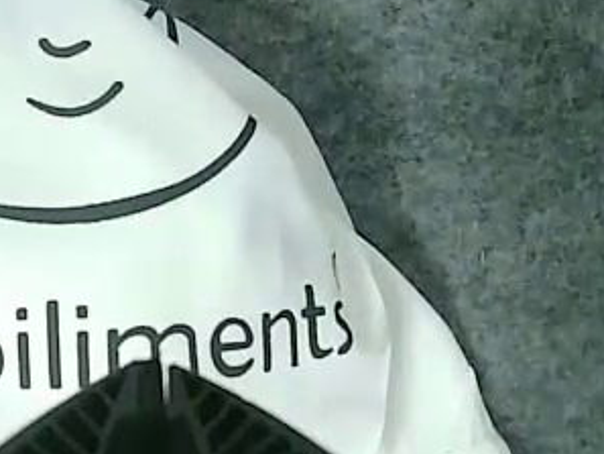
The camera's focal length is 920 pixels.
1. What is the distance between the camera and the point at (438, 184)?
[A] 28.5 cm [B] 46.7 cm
[A] 28.5 cm
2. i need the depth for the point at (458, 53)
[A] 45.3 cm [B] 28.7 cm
[B] 28.7 cm
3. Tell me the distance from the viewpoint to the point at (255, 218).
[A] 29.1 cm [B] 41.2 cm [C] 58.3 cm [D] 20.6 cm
[D] 20.6 cm
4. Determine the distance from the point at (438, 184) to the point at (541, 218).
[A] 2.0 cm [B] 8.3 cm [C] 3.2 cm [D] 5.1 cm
[C] 3.2 cm
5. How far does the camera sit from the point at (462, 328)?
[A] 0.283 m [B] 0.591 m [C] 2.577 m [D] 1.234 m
[A] 0.283 m
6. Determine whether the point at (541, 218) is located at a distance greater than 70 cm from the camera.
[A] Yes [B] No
[B] No
